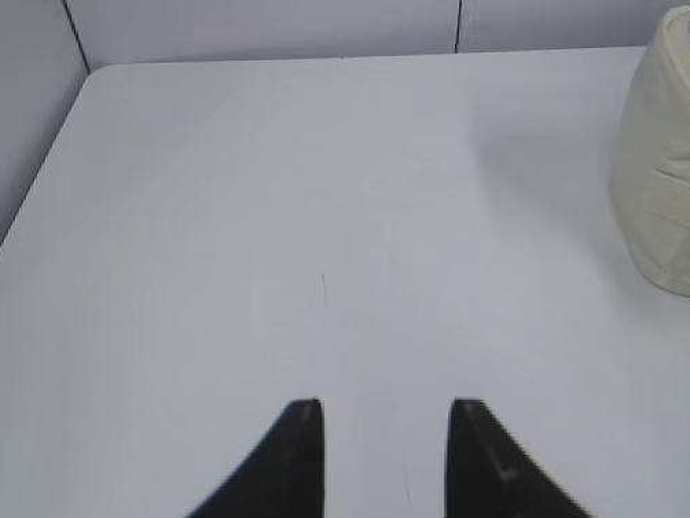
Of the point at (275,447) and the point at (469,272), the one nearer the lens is the point at (275,447).
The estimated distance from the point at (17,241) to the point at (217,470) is 0.258 m.
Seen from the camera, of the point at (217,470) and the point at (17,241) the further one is the point at (17,241).
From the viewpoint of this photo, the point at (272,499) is 0.084 m away.
